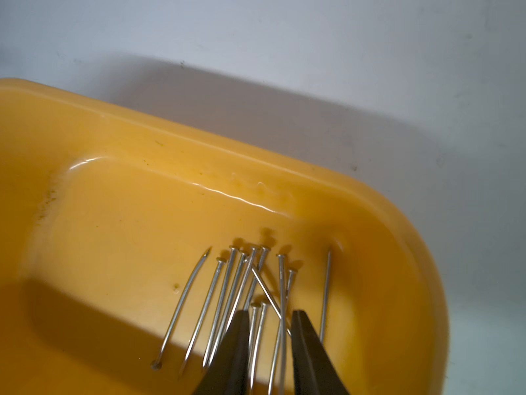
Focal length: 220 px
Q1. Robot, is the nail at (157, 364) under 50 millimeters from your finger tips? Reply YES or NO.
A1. NO

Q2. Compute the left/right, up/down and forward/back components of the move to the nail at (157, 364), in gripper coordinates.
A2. 71 millimeters to the left, 64 millimeters down, 18 millimeters forward

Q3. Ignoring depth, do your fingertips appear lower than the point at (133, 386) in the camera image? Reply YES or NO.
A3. NO

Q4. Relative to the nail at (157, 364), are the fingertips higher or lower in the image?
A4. higher

